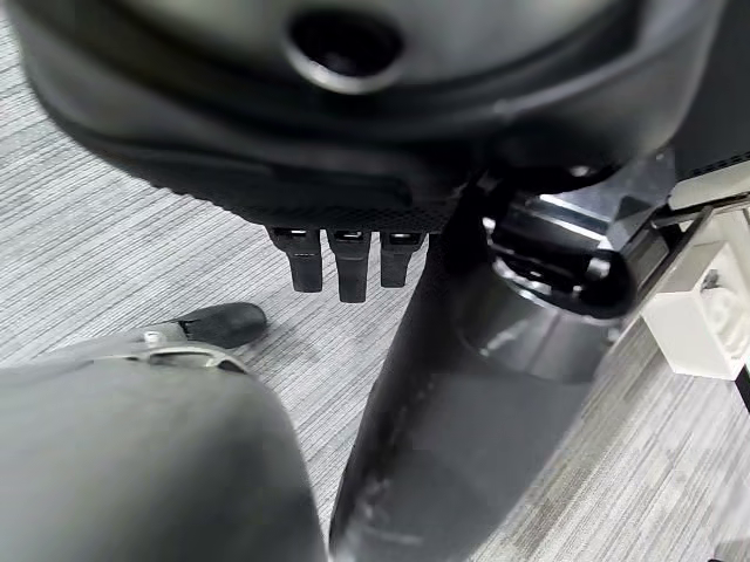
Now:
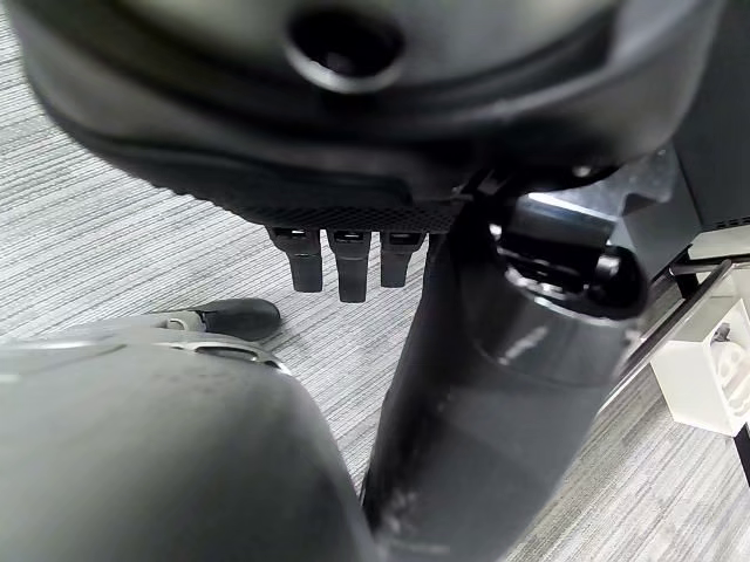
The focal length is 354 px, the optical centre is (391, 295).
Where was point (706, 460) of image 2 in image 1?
[709, 407]
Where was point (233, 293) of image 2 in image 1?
[216, 299]
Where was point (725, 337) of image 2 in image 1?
[715, 284]
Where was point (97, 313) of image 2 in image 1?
[82, 334]
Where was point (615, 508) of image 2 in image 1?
[624, 464]
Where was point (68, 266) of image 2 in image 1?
[45, 292]
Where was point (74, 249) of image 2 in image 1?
[48, 275]
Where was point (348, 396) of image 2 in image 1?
[346, 387]
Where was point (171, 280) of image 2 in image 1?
[151, 294]
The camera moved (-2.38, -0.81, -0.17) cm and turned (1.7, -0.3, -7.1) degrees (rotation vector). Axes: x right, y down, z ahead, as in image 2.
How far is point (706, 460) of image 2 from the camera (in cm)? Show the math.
Match in image 1: (709, 407)
Lens distortion: small
Corrected for the turn = (709, 407) rotated by (-1.7, 0.3, 7.1) degrees = (699, 459)
Disparity in x = 699 − 706 = -7 px, too small to triangulate
Estimated depth ≈ 107.7 cm
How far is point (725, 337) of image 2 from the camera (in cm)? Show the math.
Match in image 1: (715, 284)
Lens distortion: small
Corrected for the turn = (715, 284) rotated by (-1.7, 0.3, 7.1) degrees = (717, 335)
Disparity in x = 717 − 725 = -8 px, too small to triangulate
Estimated depth ≈ 80.8 cm
